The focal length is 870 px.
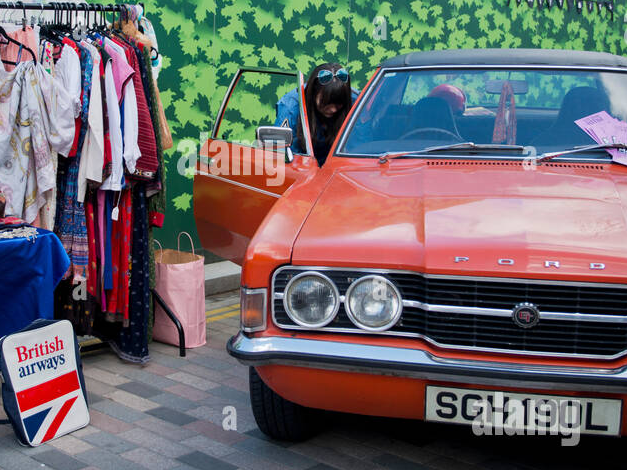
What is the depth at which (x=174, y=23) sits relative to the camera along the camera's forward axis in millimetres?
7612

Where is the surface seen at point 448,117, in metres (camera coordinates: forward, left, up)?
(4.72, -0.71, 0.63)

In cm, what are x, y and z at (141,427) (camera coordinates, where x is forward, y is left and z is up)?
(439, 87, -97)

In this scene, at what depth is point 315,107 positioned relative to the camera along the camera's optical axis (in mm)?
6146

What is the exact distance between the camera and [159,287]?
5.70 m

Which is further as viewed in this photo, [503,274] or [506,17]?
[506,17]

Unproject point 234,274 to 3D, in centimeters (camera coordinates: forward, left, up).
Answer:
(741, 68, -33)

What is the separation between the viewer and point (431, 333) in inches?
135

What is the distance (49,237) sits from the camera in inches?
179

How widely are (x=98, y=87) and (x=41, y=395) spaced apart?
1.90m

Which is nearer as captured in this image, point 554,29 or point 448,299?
point 448,299

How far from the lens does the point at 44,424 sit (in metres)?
4.16

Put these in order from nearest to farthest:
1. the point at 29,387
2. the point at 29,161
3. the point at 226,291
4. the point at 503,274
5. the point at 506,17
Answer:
the point at 503,274 < the point at 29,387 < the point at 29,161 < the point at 226,291 < the point at 506,17

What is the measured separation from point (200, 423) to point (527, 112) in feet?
7.73

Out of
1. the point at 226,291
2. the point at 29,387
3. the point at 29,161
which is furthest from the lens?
the point at 226,291

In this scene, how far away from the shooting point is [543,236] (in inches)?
136

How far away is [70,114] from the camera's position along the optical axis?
497 centimetres

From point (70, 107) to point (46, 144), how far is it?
0.27 meters

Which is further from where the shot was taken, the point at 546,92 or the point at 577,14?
the point at 577,14

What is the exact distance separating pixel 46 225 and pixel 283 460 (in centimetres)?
214

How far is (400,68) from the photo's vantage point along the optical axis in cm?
489

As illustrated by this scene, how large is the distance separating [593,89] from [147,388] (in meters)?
2.92

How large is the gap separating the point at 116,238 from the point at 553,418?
9.94ft
